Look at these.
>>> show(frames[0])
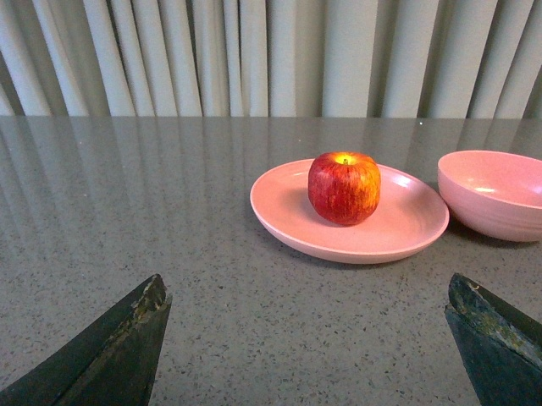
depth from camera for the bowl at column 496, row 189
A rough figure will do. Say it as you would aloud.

Thirty-nine centimetres

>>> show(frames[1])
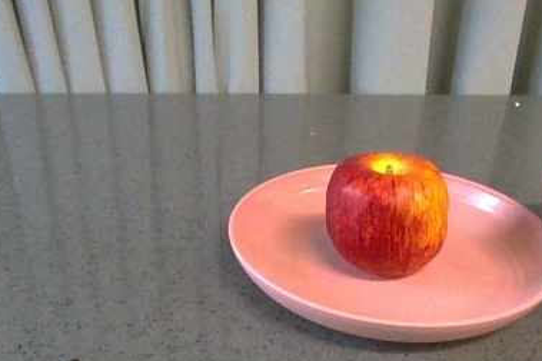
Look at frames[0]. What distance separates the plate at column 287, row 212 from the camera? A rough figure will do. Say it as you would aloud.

Thirty-five centimetres

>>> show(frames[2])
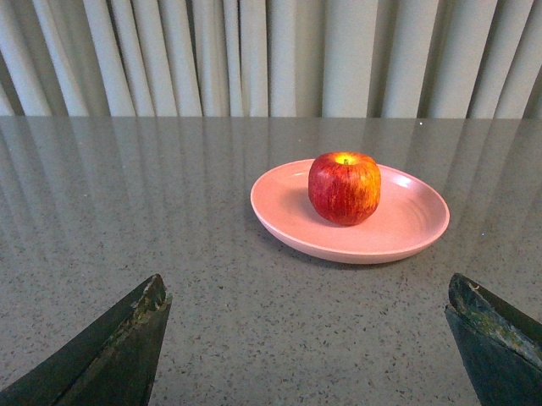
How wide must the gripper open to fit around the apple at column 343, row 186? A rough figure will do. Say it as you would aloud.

Seven centimetres

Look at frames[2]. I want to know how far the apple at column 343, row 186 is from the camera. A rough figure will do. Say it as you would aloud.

Thirty centimetres

